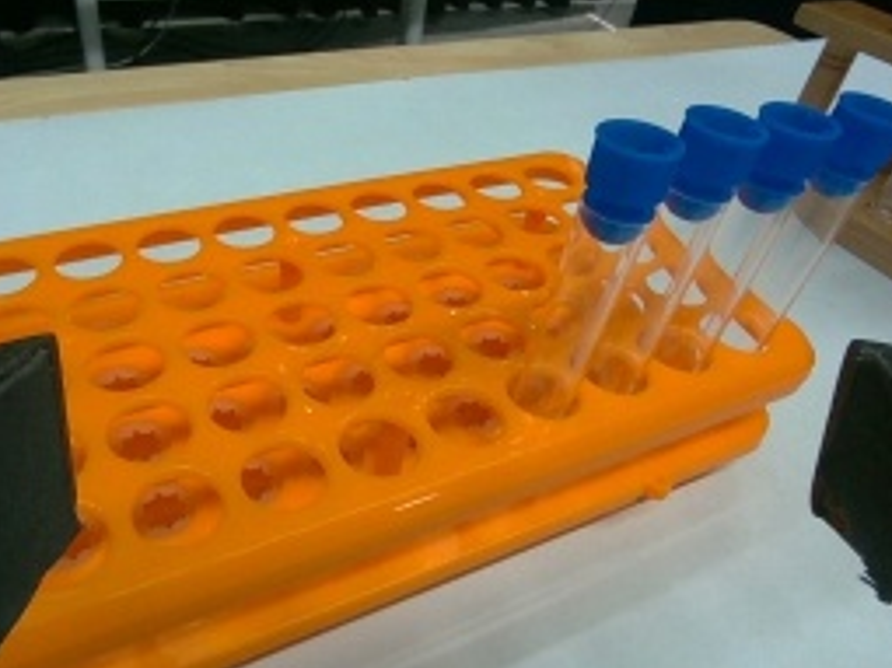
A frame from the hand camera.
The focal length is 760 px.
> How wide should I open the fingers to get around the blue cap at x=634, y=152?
1.4 centimeters.
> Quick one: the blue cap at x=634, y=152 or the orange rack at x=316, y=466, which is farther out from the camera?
The orange rack.
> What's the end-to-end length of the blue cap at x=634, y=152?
2.2 centimeters.
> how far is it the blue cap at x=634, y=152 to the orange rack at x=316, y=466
9.0 centimeters.
